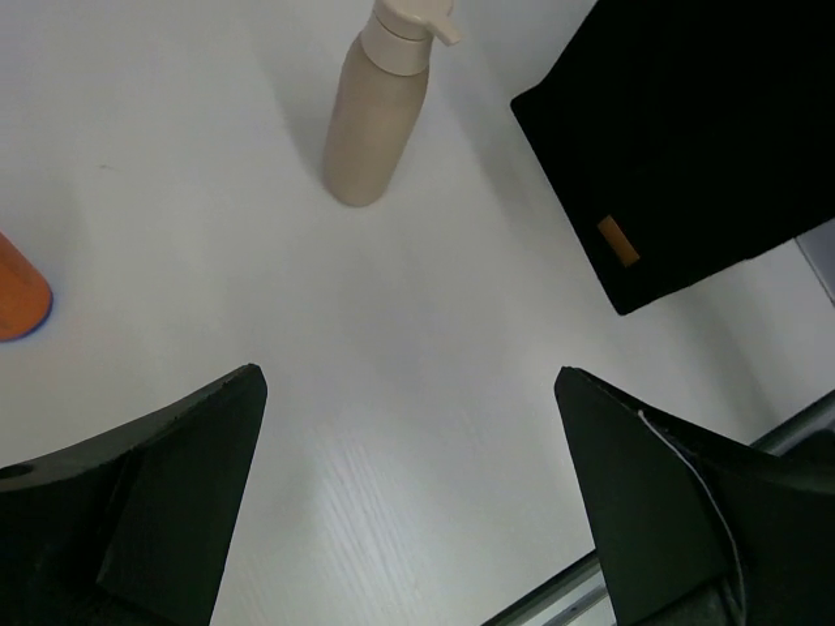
How far to the left or right of where the gripper is pointing is the tan bottle at pixel <379, 111>?
[A] 2.7 centimeters to the right
[B] 2.7 centimeters to the left
Answer:
[B] 2.7 centimeters to the left
How big is the sideways gap from the hand to the orange-brown tag at pixel <619, 241>, and which way?
[A] 19.1 centimeters to the right
[B] 19.1 centimeters to the left
Answer:
[A] 19.1 centimeters to the right
Along the gripper's pointing direction, would the tan bottle at pixel <379, 111> lie beyond a 10 centimeters advance?
[A] Yes
[B] No
Answer:
[A] Yes
Report the depth value at the orange-brown tag at pixel <619, 241>.
[A] 48.6 centimeters
[B] 8.6 centimeters
[C] 27.3 centimeters
[D] 15.4 centimeters
Answer:
[A] 48.6 centimeters
